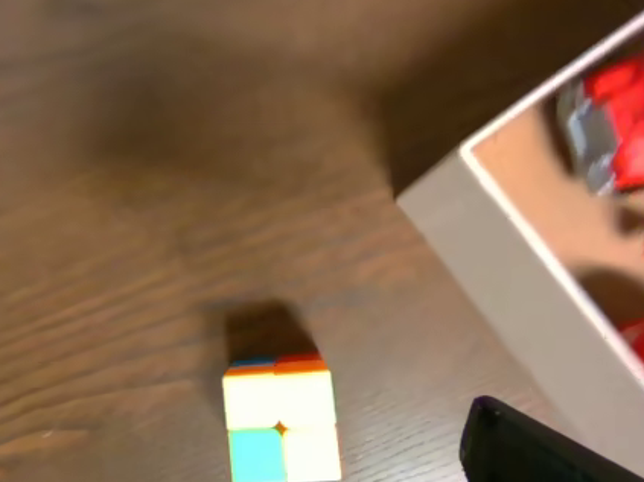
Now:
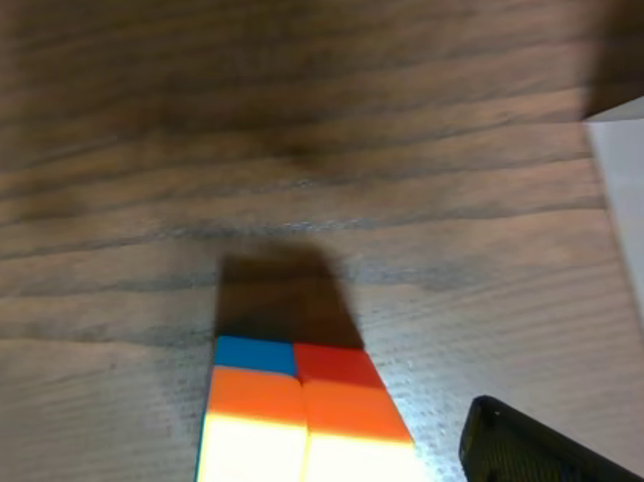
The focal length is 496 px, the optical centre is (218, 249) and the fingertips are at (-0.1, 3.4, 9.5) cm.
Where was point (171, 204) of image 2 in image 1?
[192, 293]
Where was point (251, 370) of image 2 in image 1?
[248, 367]
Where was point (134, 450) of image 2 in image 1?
[196, 452]
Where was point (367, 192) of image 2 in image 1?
[296, 262]
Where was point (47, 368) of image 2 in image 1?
[138, 405]
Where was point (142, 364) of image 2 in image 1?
[192, 391]
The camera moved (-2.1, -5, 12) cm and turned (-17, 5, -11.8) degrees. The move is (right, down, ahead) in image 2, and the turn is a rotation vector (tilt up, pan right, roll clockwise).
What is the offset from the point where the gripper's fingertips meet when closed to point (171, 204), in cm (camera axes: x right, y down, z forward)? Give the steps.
Same point in image 1: (192, 293)
Lens distortion: small
Corrected for the turn = (192, 293) rotated by (17, -5, 11.8) degrees = (154, 134)
Shift in y = 134 − 204 = -70 px
Pixels from centre = 134 − 249 = -115 px
Depth = (focal length × move down − pixels from centre × move ahead) ÷ shift = (496 × (-5) − (-115) × 12) ÷ (-70) = (-2480 − (-1380)) ÷ (-70) = -1100 ÷ (-70) = 15.7 cm
Right of the camera = (x − centre x) × depth ÷ focal length = (171 − 218) × 15.7 ÷ 496 = -1.5 cm
Down from the camera = (y − centre y) × depth ÷ focal length = (204 − 249) × 15.7 ÷ 496 = -1.4 cm
From the fingertips = (right, down, depth) − fingertips = (-1.5, -1.4, 15.7) − (-0.1, 3.4, 9.5) = (-1.4, -4.8, 6.2) cm
Would closing now pinch that exact spot? no
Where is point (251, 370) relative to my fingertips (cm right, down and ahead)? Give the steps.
Same point in image 1: (248, 367)
Lens distortion: small
Corrected for the turn = (248, 367) rotated by (17, -5, 11.8) degrees = (195, 218)
Shift in y = 218 − 370 = -152 px
Pixels from centre = 218 − 249 = -31 px
Depth = (focal length × move down − pixels from centre × move ahead) ÷ shift = (496 × (-5) − (-31) × 12) ÷ (-152) = (-2480 − (-372)) ÷ (-152) = -2108 ÷ (-152) = 13.9 cm
Right of the camera = (x − centre x) × depth ÷ focal length = (251 − 218) × 13.9 ÷ 496 = 0.9 cm
Down from the camera = (y − centre y) × depth ÷ focal length = (370 − 249) × 13.9 ÷ 496 = 3.4 cm
From the fingertips = (right, down, depth) − fingertips = (0.9, 3.4, 13.9) − (-0.1, 3.4, 9.5) = (1.0, 0.0, 4.4) cm
Would closing now pinch that exact spot? no
